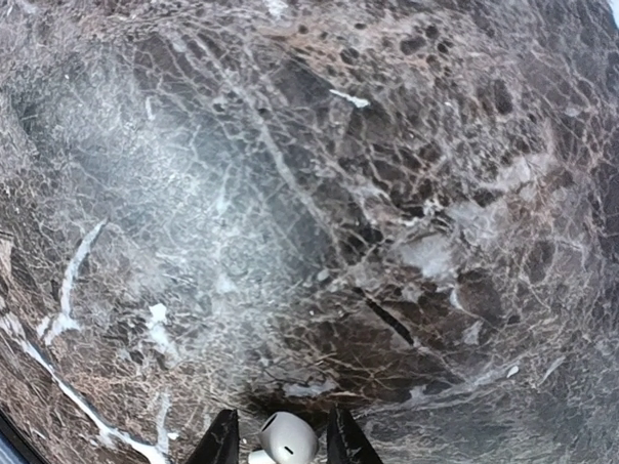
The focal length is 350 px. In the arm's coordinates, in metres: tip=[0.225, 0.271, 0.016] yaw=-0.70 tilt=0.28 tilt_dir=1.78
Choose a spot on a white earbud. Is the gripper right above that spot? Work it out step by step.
White earbud: at (287, 439)
Going straight down, the gripper lands at: (282, 425)
Error right in the picture ≈ 0.003 m
Error up in the picture ≈ 0.000 m
Picture right, in the arm's axes = (cos(yaw), sin(yaw)) = (cos(-0.70), sin(-0.70)) = (0.765, -0.644)
Picture up, in the arm's axes = (-sin(yaw), cos(yaw)) = (0.644, 0.765)
Move = error right × picture right + error up × picture up = 0.003 × (0.765, -0.644) + 0.000 × (0.644, 0.765) = (0.002, -0.002) m
Goal = tip + move = (0.225, 0.271) + (0.002, -0.002) = (0.227, 0.269) m
Distance to move = √(0.002² + (-0.002)²) = 0.003 m
Lined up (within 0.02 m)? 0.003 < 0.02, so yes
